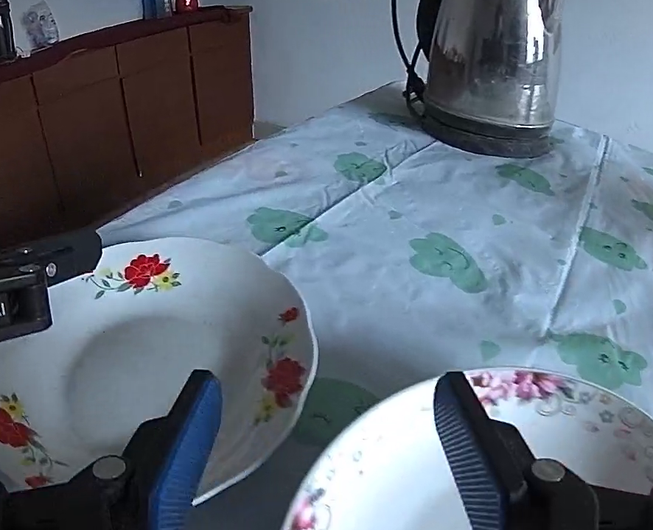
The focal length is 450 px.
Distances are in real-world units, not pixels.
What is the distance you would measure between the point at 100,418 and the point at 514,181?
0.392 meters

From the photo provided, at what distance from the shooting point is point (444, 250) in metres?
0.313

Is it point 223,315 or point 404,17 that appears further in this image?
point 404,17

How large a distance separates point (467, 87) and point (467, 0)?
9.9cm

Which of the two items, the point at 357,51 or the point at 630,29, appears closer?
the point at 630,29

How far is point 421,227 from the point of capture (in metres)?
0.336

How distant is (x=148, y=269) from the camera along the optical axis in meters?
0.261

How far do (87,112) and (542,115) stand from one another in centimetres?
173.4

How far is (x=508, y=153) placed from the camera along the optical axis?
0.450m

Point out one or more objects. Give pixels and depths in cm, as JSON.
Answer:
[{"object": "steel kettle", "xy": [490, 51], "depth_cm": 41.7}]

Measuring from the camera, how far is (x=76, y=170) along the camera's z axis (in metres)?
1.654

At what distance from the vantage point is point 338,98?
2.077m

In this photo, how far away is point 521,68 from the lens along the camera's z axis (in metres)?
0.415

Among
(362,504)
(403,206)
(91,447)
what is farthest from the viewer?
(403,206)

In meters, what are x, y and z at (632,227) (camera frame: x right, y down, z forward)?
(0.281, -0.034, 0.346)

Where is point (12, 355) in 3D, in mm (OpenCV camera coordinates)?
(-167, 49, 196)

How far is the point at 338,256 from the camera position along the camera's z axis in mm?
306

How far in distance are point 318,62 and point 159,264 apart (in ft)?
6.640
